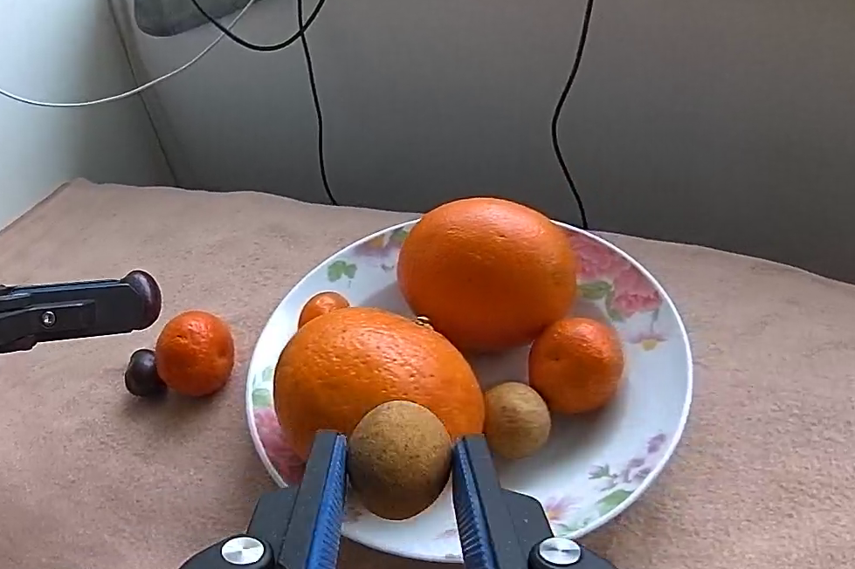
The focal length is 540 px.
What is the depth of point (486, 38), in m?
0.37
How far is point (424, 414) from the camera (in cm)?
12.6
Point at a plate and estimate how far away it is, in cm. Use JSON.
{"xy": [652, 321], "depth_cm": 20.7}
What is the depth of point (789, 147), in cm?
31.6
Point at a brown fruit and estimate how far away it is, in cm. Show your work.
Location: (399, 471)
Opposite edges: (399, 401), (399, 520)
Size in the image = 520 - 401 = 119 px
Real size ≈ 2.8 cm
Distance from the camera = focal length × real size / size in the image = 540 × 2.8 / 119 = 12.7 cm
